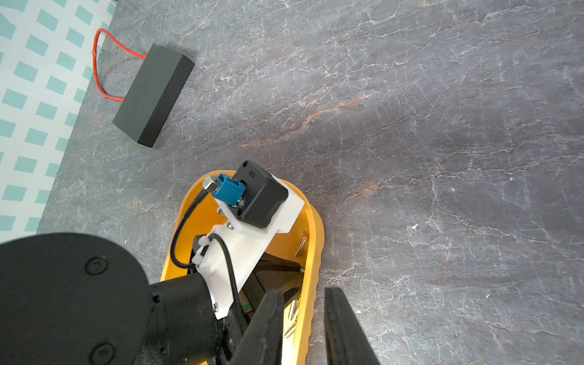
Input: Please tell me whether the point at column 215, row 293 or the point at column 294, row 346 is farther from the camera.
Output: The point at column 294, row 346
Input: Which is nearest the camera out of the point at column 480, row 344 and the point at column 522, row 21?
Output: The point at column 480, row 344
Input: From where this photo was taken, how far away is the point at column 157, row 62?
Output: 431 millimetres
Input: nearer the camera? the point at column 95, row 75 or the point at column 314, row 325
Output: The point at column 314, row 325
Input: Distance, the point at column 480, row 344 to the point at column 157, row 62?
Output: 567 millimetres
